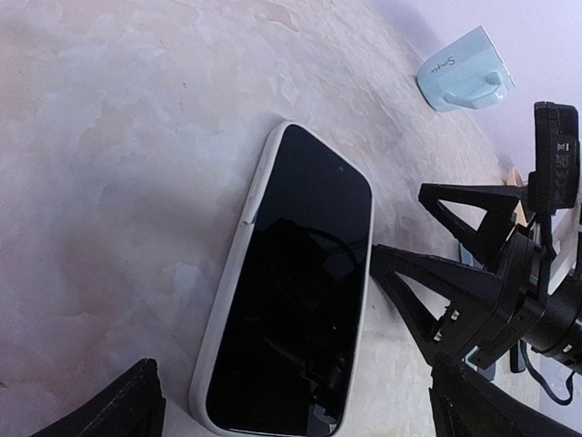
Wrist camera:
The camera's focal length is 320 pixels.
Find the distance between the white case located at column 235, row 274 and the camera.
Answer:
4.9 in
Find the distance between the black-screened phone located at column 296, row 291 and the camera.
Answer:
5.5 in
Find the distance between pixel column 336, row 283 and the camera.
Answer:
6.1 in
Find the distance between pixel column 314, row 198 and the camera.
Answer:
6.4 in
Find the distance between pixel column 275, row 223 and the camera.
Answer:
5.6 in
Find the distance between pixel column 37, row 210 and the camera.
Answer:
3.4 in
